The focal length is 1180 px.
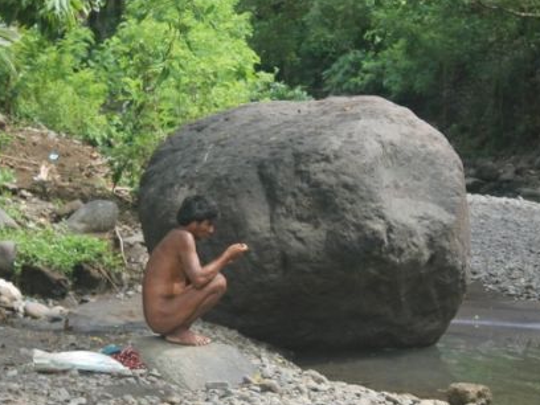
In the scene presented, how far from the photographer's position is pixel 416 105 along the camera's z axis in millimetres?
42559

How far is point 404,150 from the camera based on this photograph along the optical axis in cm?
968

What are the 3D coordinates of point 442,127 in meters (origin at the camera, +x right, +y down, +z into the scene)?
(5.83, -2.53, 39.50)

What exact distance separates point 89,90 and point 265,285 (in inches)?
324

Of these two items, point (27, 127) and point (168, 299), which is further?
point (27, 127)

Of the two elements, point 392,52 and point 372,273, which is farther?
point 392,52

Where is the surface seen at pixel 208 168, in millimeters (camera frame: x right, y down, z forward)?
(-500, -275, 9592)

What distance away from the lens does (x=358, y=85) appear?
43.0 meters

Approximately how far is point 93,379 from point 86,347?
36.6 inches

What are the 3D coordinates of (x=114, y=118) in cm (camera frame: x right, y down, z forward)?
(-204, -110, 1551)

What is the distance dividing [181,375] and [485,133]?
98.9 feet

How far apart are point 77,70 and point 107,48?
1347 mm

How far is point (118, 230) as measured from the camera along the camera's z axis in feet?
43.1

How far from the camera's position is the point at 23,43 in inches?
622

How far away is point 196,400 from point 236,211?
7.33 ft

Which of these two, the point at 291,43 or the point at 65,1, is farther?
the point at 291,43

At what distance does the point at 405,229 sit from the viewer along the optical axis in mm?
9330

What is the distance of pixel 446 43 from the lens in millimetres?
35683

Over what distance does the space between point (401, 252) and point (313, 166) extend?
38.8 inches

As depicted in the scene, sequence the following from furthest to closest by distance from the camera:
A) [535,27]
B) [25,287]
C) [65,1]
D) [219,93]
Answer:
[535,27]
[219,93]
[25,287]
[65,1]

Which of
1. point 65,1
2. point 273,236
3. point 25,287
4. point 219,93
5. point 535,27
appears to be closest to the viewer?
point 65,1

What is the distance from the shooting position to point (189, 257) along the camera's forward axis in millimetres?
8113

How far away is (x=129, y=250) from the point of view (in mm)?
12725
